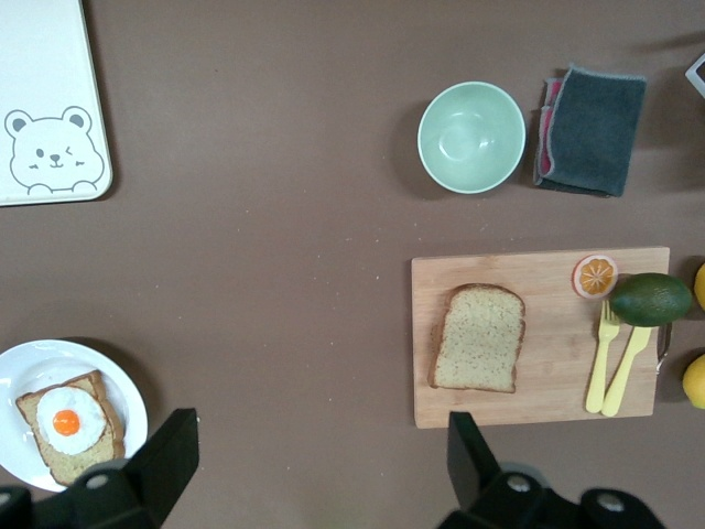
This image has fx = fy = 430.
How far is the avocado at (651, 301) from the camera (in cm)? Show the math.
True span ≈ 6.4 cm
Edge pixels: (651, 272), (651, 326)
Span in pixels = 326 − 272 = 54 px
Depth = focal length × true span ÷ span in pixels = 430 × 6.4 ÷ 54 = 51.0 cm
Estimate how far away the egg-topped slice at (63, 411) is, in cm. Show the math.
True span ≈ 9.2 cm
Edge pixels: (46, 393), (92, 444)
Span in pixels = √((92 − 46)² + (444 − 393)²) = 69 px
Depth = focal length × true span ÷ span in pixels = 430 × 9.2 ÷ 69 = 57.3 cm
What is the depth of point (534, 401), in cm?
57.8
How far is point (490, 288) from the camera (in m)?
0.534
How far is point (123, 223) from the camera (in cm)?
54.1
